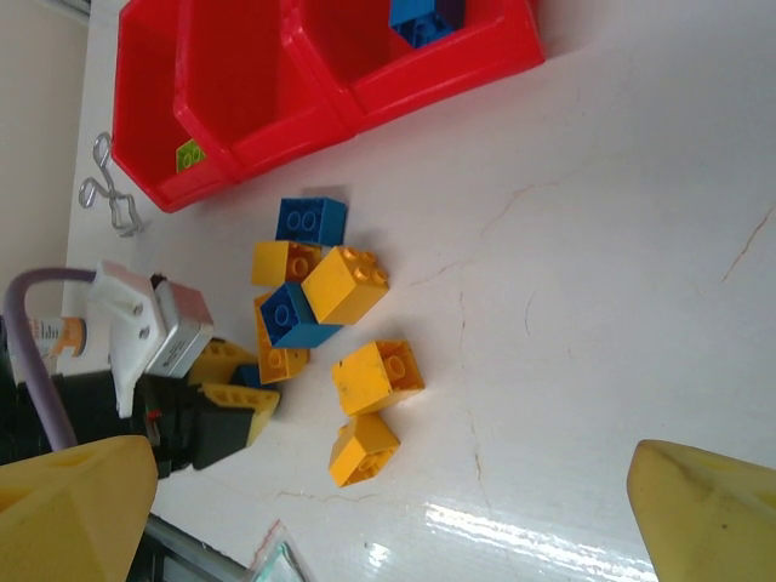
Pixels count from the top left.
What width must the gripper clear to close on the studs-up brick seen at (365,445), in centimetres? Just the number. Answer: 4.3
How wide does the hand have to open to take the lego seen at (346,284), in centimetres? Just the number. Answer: 5.2
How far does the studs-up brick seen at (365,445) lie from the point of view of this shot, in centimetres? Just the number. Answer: 26.9
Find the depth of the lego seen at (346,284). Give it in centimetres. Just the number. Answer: 28.4
